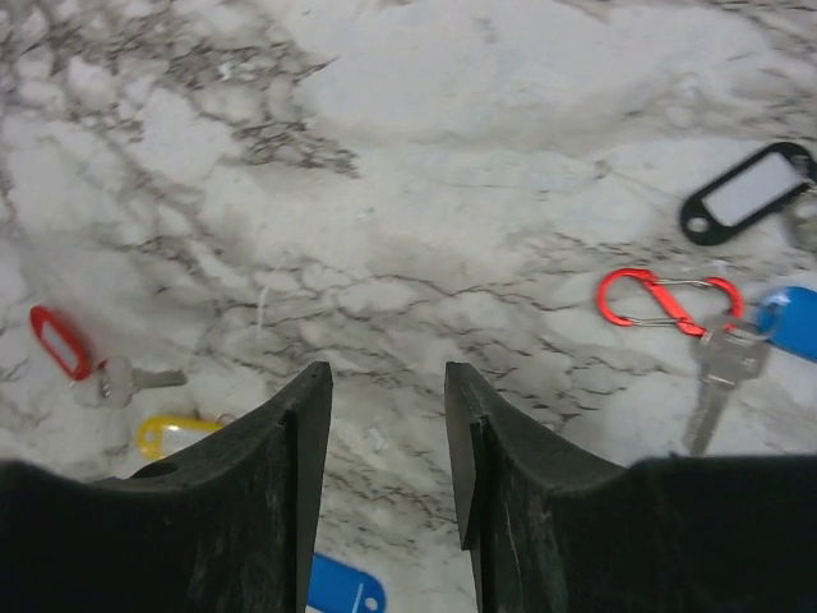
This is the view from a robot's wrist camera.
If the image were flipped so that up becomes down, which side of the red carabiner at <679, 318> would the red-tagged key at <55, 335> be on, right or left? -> left
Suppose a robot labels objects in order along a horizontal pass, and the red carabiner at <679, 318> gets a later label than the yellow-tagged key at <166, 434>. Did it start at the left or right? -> left
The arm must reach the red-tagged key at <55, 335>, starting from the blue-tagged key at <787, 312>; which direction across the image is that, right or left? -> left
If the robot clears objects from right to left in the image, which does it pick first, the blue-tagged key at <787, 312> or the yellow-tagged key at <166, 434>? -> the blue-tagged key
